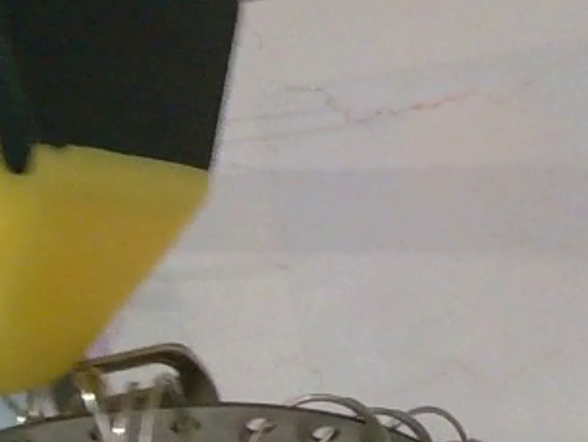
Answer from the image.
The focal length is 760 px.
the point at (253,228) depth	40 cm.
the point at (26,414) depth	11 cm.
the point at (471,303) depth	34 cm.
the point at (110,60) depth	10 cm.
the point at (583,80) depth	47 cm.
the point at (527,354) depth	31 cm.
the point at (324,103) z distance from camera	49 cm.
estimated 3D distance, the point at (471,303) to the point at (324,103)	20 cm.
